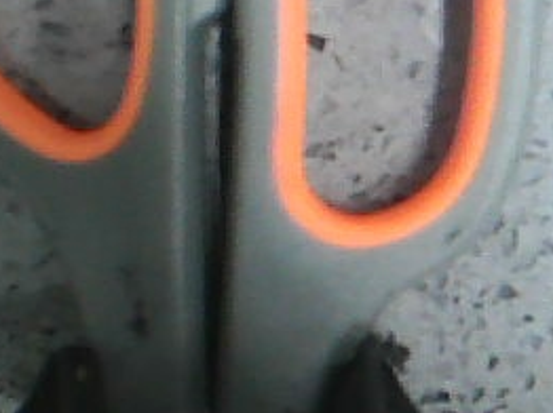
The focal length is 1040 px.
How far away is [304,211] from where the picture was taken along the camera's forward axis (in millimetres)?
114

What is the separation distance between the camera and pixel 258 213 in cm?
11.3

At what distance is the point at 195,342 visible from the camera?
116mm

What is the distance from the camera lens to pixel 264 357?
116mm

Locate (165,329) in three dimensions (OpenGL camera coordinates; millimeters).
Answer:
(-12, -14, -116)

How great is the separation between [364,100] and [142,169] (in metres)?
0.029

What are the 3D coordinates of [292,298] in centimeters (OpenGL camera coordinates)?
(0.2, -1.0, -11.5)

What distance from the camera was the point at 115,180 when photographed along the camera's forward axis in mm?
114

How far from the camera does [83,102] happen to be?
126 millimetres

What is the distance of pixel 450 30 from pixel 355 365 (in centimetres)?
4.1

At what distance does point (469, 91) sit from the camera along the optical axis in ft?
0.386

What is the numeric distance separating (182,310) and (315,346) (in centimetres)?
1.5

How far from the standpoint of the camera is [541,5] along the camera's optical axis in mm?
116

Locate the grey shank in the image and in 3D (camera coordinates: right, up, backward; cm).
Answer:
[191, 327], at (-0.9, -1.3, -11.6)

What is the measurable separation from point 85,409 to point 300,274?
0.028m
